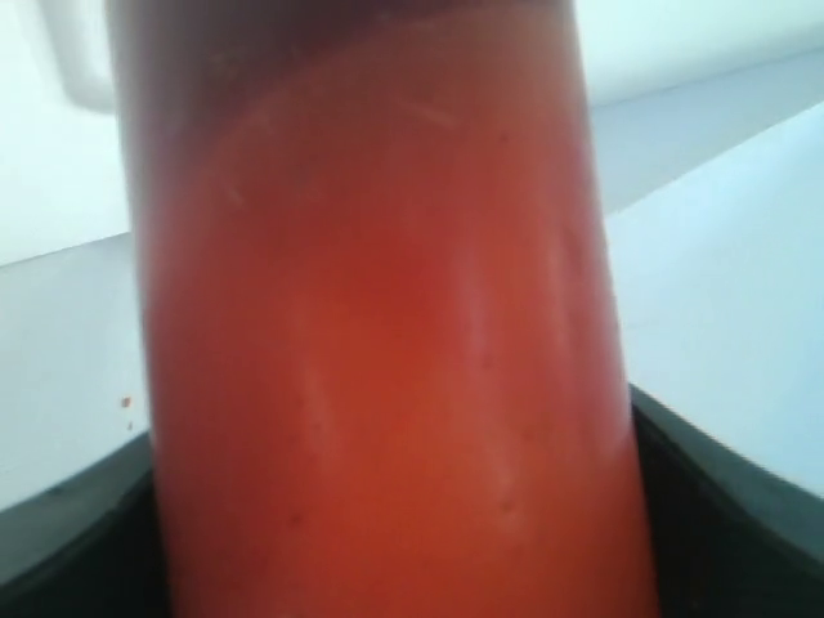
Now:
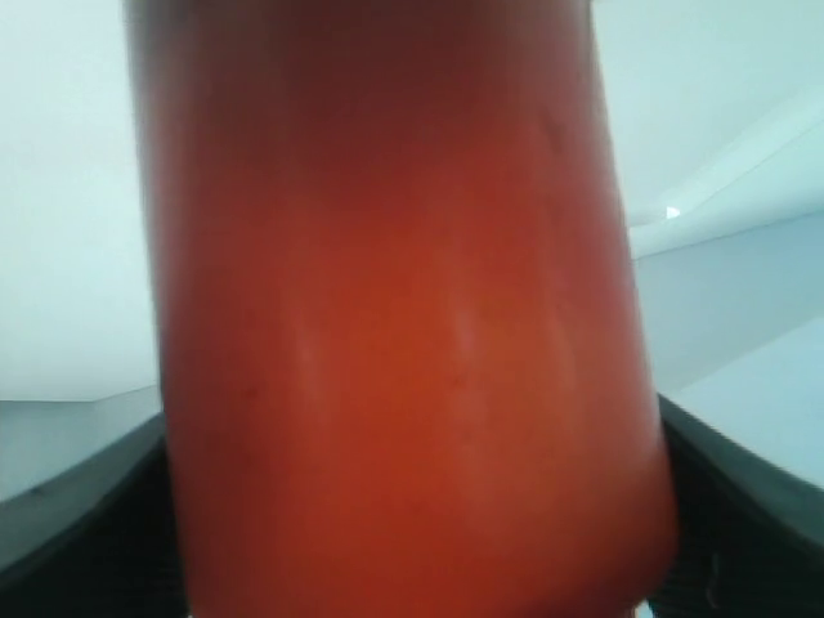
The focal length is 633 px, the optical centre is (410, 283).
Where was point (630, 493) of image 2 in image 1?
on the gripper
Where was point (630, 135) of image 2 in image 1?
out of view
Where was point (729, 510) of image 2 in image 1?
on the gripper
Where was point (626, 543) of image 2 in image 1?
on the gripper
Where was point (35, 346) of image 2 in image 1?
out of view
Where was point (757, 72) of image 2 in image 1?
out of view
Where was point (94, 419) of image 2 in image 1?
out of view
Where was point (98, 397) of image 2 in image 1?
out of view
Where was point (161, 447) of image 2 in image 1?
on the gripper
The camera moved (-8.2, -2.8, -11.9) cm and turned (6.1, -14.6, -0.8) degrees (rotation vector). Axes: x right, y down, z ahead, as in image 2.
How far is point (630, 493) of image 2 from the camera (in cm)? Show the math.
In image 1: it moves with the camera, so can't triangulate
Estimated depth ≈ 8.1 cm
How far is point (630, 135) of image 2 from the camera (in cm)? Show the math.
In image 1: out of view, so can't triangulate
Estimated depth ≈ 34.1 cm
